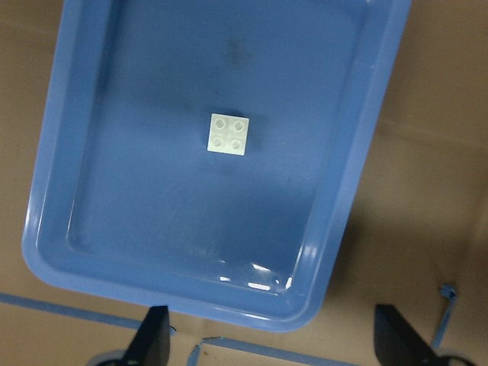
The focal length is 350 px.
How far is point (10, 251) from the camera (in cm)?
36.3
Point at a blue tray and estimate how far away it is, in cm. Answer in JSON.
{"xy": [145, 217], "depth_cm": 36.6}
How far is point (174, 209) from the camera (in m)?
0.368
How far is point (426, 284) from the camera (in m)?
0.400
